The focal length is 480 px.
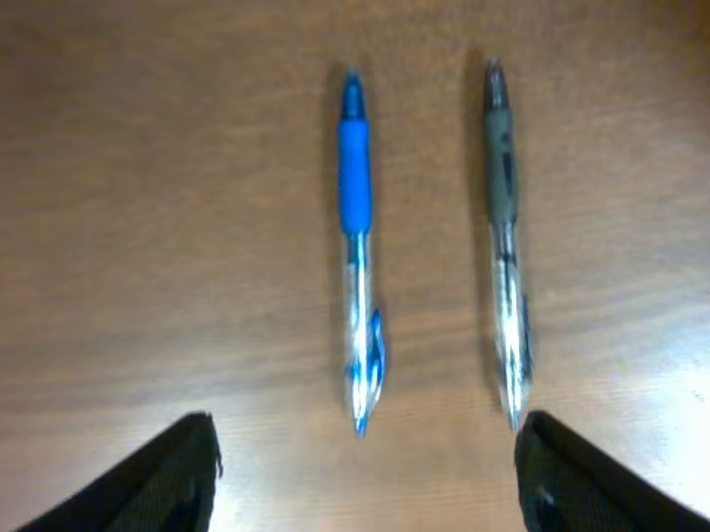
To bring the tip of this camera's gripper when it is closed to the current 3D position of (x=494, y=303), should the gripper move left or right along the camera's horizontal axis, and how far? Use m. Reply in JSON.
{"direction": "right", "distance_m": 0.055}

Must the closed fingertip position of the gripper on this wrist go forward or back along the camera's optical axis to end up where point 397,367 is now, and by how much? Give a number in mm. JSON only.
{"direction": "forward", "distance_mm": 112}

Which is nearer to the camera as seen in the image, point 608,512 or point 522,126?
point 608,512

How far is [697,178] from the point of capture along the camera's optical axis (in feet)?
0.572

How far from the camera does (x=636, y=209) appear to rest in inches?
7.07

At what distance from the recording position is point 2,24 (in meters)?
0.187

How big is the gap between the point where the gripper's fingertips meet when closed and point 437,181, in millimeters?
116

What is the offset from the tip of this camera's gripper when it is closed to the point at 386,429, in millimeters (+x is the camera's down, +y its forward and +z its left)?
(40, 120, -11)

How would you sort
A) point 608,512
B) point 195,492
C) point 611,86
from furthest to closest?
1. point 611,86
2. point 195,492
3. point 608,512

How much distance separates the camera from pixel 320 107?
18.2 cm

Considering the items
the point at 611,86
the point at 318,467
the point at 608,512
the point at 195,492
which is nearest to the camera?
the point at 608,512

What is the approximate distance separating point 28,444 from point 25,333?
0.059 meters

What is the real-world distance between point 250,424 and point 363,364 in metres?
0.064

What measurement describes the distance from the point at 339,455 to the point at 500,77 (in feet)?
0.571

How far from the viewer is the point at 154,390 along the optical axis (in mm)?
222

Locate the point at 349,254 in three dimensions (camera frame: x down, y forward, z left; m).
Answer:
(-0.004, 0.189, 0.002)

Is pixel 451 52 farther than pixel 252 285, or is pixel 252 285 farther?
pixel 252 285

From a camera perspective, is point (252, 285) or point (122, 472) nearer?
point (122, 472)

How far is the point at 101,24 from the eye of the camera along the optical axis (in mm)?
183

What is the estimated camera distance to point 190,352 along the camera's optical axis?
21.5 centimetres

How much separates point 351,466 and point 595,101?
185mm

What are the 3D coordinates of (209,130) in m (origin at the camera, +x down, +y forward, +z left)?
(-0.053, 0.189, 0.056)

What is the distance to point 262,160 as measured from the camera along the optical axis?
190 mm

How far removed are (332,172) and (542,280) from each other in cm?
9.4

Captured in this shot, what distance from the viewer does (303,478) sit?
0.227m

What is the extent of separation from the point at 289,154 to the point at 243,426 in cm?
12.5

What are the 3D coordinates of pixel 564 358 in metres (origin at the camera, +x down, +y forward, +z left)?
(0.039, 0.198, -0.088)
